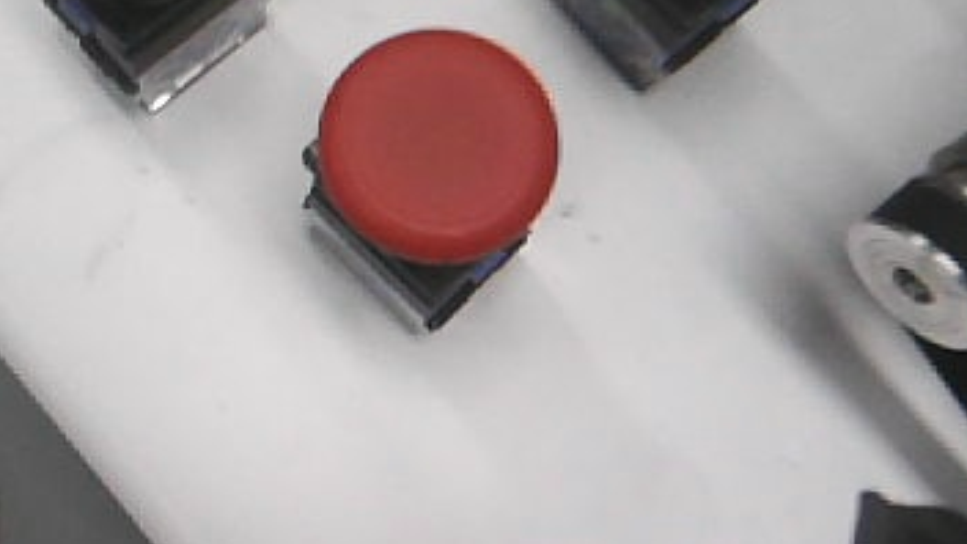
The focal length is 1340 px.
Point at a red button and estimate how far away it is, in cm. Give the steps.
Pixel: (440, 136)
Edge pixels: (320, 146), (556, 146)
Size in pixels = 556 - 320 = 236 px
True size ≈ 3.7 cm
Distance = focal length × true size / size in pixels = 1340 × 3.7 / 236 = 21.0 cm
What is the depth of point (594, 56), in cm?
29.1
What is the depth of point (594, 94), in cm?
28.9
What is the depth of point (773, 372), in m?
0.28
